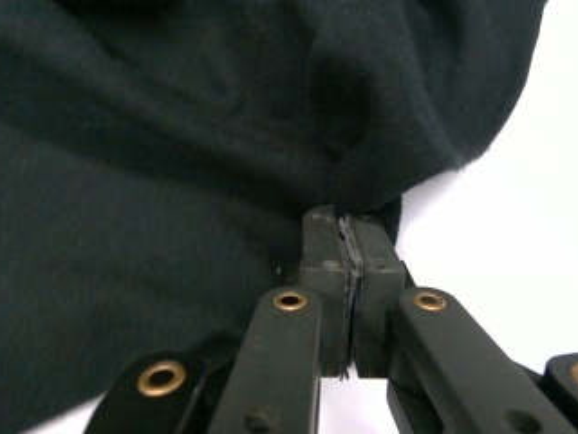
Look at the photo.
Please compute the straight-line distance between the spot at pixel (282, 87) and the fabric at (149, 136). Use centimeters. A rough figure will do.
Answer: 5cm
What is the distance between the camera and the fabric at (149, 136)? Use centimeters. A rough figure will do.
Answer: 13cm
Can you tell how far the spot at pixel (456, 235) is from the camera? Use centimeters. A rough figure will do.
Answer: 14cm
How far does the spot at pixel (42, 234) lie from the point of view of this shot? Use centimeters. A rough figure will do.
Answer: 12cm
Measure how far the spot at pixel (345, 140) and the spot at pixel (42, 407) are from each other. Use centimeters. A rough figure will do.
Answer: 11cm
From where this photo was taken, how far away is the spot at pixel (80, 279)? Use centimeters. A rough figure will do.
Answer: 12cm
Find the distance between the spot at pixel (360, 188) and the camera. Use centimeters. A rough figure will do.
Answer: 11cm
